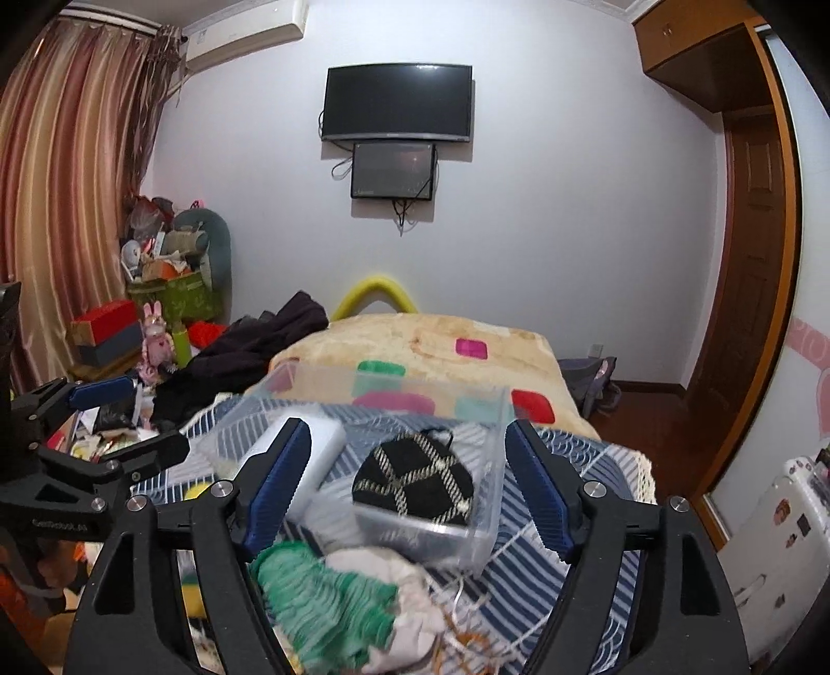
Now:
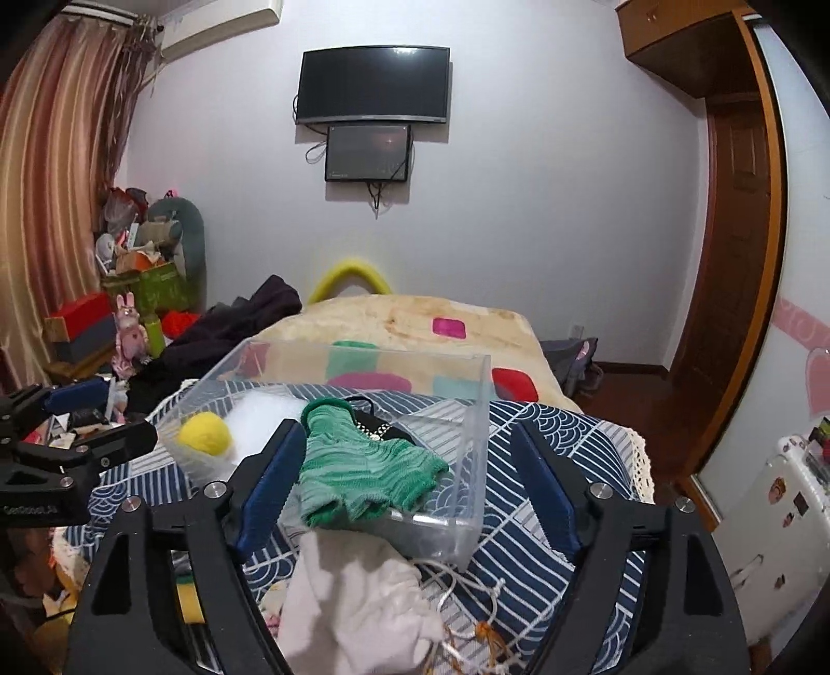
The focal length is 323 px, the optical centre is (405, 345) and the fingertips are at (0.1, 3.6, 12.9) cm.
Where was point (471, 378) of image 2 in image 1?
[492, 401]
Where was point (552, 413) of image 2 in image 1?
[565, 438]
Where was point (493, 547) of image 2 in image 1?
[504, 558]
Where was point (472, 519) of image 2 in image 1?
[487, 532]
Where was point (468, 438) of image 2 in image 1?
[487, 459]
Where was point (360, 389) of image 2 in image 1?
[387, 410]
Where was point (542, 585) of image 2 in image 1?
[546, 593]
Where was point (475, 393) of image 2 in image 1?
[496, 416]
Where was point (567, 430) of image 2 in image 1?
[578, 454]
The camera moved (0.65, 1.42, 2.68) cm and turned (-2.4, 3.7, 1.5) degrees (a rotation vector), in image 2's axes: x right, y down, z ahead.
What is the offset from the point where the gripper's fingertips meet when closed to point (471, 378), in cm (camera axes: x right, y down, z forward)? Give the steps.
Match in image 1: (492, 401)
Lens distortion: too large to triangulate
Depth by eye ≈ 28.3 cm
Right of the camera ≈ 5.9 cm
Down from the camera ≈ 3.0 cm
Offset = (right, down, depth) - fingertips = (5.9, 3.0, 28.3) - (0.1, 3.6, 12.9) = (5.8, -0.6, 15.4) cm
Would closing now pinch that exact spot? no
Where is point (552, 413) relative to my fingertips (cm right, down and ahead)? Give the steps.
Match in image 1: (565, 438)
Lens distortion: too large to triangulate
Depth by eye ≈ 31.1 cm
Right of the camera ≈ 15.6 cm
Down from the camera ≈ 7.2 cm
Offset = (right, down, depth) - fingertips = (15.6, 7.2, 31.1) - (0.1, 3.6, 12.9) = (15.5, 3.6, 18.2) cm
Would closing now pinch that exact spot? no
